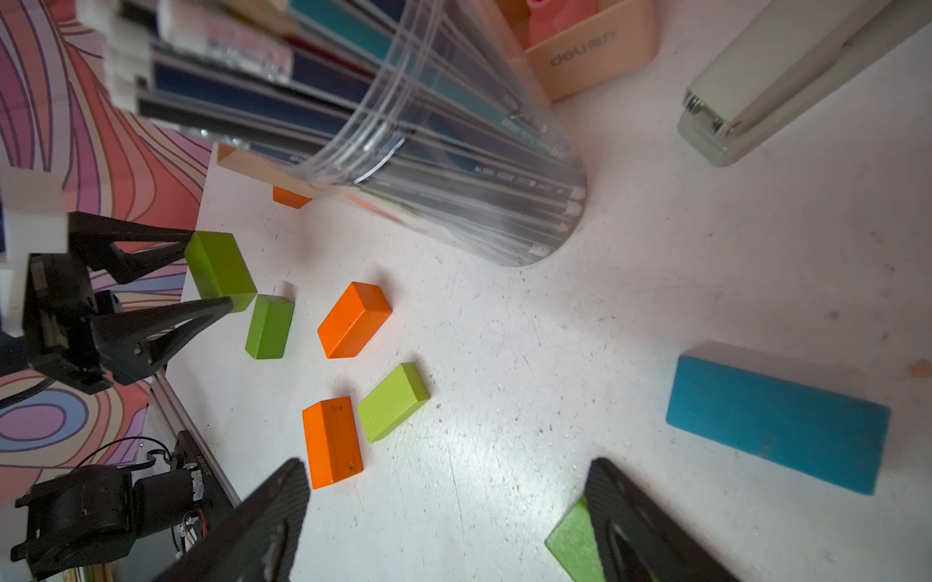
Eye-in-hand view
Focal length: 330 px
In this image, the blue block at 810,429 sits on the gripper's right.
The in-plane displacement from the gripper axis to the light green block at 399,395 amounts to 39 mm left and 84 mm down.
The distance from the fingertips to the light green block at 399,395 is 151 mm.
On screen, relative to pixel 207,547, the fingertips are higher.
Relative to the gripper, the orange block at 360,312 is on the left.
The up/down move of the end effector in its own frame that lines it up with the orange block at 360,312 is 40 mm down.
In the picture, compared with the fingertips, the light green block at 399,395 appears higher.
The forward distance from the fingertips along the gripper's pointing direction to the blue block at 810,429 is 26 mm.
